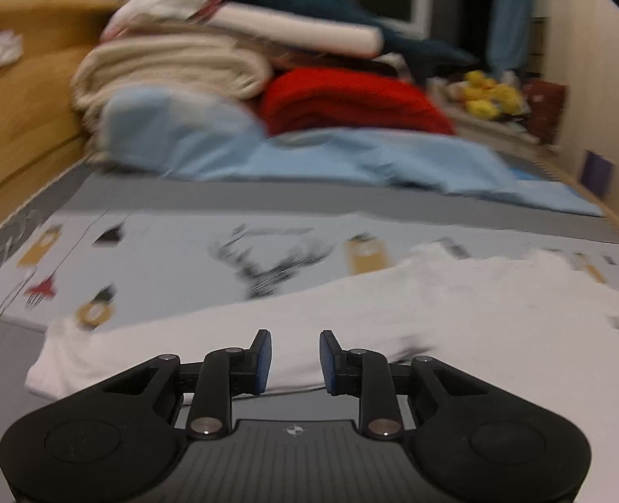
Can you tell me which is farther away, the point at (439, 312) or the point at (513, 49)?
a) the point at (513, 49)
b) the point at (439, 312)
a
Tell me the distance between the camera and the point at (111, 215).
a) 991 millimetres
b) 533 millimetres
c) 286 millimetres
b
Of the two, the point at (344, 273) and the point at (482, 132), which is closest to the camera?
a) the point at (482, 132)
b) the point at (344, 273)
b
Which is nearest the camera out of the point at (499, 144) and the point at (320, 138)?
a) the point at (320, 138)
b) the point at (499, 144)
a
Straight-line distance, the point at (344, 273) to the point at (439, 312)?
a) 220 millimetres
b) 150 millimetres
b
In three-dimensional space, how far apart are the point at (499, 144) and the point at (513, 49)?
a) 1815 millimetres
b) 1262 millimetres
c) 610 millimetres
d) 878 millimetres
d
